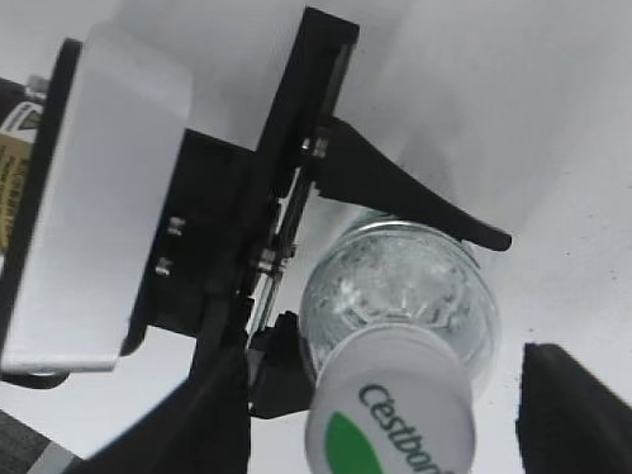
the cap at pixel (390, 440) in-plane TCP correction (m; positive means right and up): (0.001, -0.005)
